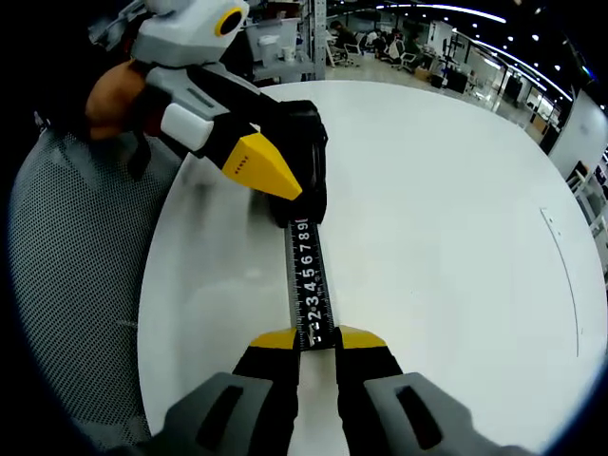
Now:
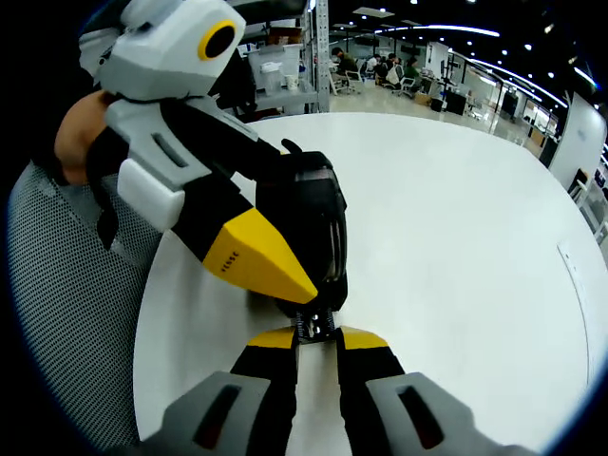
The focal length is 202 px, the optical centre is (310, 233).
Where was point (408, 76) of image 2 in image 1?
[409, 51]
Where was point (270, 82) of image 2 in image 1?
[267, 54]
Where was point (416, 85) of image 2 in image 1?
[417, 61]
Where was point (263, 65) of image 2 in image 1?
[261, 38]
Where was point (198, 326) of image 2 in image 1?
[206, 249]
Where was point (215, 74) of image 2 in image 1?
[225, 46]
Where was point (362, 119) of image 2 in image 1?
[355, 87]
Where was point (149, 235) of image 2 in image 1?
[160, 186]
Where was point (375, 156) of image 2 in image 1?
[364, 117]
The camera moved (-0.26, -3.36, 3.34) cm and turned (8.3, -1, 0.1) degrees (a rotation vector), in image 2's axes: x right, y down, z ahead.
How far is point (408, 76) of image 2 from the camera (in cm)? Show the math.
Match in image 1: (409, 51)
Lens distortion: too large to triangulate
Depth: about 330.9 cm
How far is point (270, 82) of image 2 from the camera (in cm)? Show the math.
Match in image 1: (267, 54)
Lens distortion: too large to triangulate
Depth: about 74.8 cm
